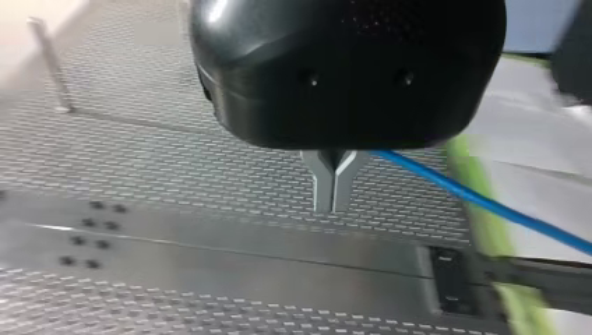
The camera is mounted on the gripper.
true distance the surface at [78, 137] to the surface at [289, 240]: 38 cm
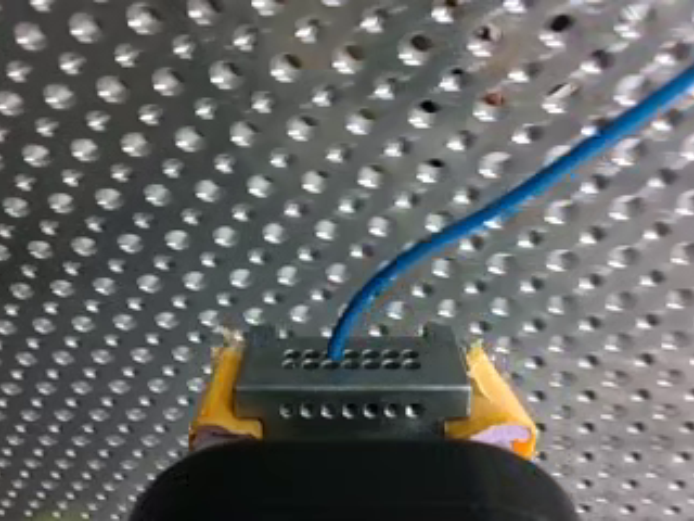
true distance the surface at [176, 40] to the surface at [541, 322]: 16 cm
